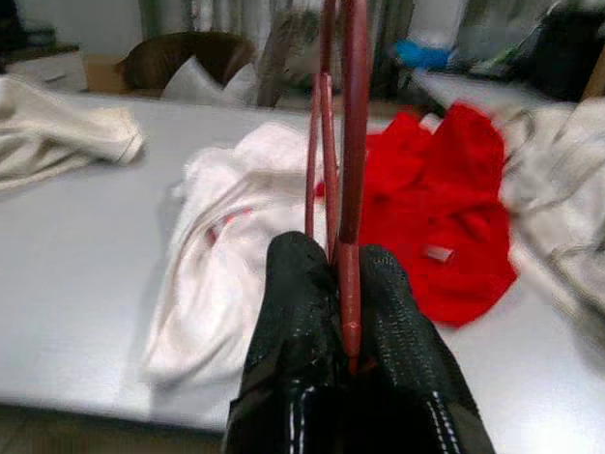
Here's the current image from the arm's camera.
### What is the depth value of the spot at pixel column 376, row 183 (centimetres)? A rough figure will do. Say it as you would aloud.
forty-eight centimetres

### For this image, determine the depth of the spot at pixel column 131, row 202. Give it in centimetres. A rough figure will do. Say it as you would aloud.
forty-five centimetres

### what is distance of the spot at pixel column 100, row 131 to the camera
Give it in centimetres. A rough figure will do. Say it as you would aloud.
fifty-two centimetres

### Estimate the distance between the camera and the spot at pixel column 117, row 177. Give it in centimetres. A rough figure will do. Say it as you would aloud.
fifty centimetres

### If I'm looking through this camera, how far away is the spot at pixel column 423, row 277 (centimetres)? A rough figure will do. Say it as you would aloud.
thirty-four centimetres

